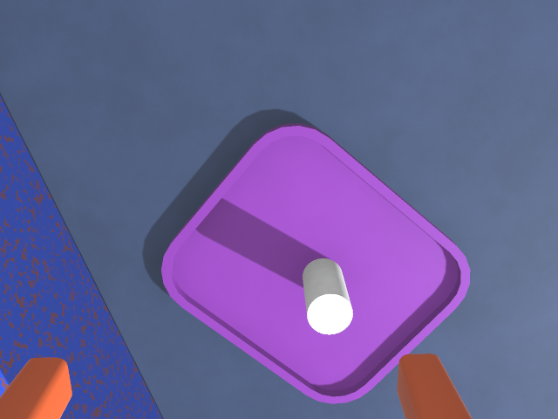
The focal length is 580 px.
Measure the straight-line distance from the cylinder near [326, 297] to the tray near [297, 225].
Straight line: 2.9 in.
Could you work out the distance between point [17, 232] and point [109, 30]?
Best guess: 27.4 in.
How far is point [17, 232] from me, looking through this camera?
39.8 in, roughly.
I want the depth gap: how far behind point [101, 6] is point [461, 364]?
Point [461, 364] is 4.1 in farther back.
Distance of the cylinder near [326, 297] from the lens?
Its depth is about 16.8 in.
the depth at the tray near [297, 225]?
It's 18.8 in away.
Roughly how far is point [461, 364] from point [70, 208] in the actual scene?
I'd say 14.6 in.
